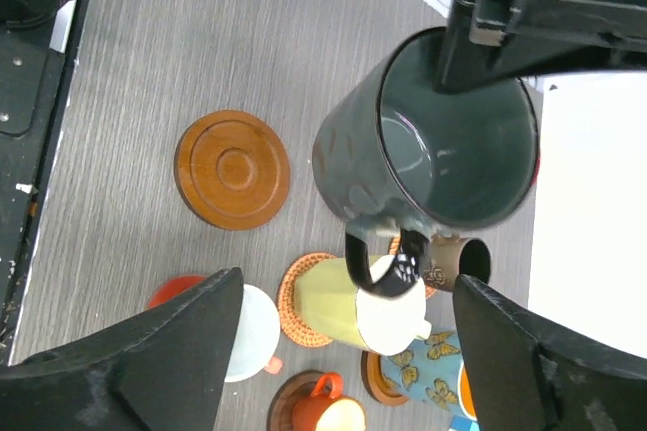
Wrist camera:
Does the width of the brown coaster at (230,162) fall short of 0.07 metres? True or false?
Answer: False.
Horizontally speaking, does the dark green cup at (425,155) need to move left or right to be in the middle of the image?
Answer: Left.
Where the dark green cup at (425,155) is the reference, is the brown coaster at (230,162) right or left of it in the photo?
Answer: Left.
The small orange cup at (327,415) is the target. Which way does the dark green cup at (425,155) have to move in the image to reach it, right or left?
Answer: Left.
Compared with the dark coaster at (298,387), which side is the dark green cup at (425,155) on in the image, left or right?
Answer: Right.
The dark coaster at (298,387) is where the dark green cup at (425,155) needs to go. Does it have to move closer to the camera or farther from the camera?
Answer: Farther.
